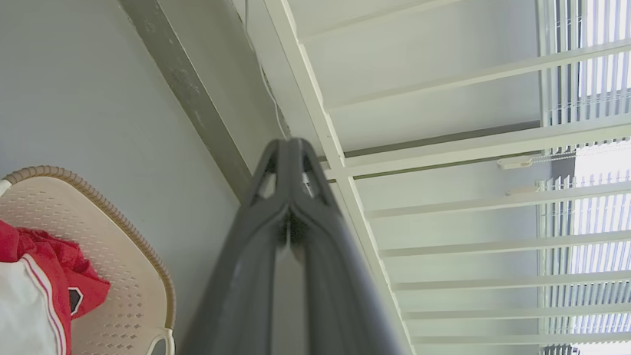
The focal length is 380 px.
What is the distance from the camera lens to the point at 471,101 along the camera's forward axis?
1000 mm

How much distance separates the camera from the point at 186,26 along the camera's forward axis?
0.673 metres

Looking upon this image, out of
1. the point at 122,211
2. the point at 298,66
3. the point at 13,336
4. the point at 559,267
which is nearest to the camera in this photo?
the point at 13,336

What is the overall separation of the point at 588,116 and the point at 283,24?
72.7 cm

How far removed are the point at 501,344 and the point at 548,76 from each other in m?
0.914

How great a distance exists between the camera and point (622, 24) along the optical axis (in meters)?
0.747

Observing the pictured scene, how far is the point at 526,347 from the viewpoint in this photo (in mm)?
1363

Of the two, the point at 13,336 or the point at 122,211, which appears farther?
the point at 122,211

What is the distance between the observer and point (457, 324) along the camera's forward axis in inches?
53.97

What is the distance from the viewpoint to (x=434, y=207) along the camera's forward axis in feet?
3.532

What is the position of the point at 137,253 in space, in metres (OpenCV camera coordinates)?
(-0.217, 0.093, 0.448)

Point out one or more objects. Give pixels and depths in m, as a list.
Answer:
- white railing (506, 143): 0.894 m

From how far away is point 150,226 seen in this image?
631 millimetres

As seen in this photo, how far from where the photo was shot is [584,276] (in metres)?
1.172

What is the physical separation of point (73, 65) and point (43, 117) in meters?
0.100

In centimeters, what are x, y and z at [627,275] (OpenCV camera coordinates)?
(84.9, 26.5, 112.0)

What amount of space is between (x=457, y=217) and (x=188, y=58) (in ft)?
2.794

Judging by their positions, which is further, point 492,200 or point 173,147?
point 492,200
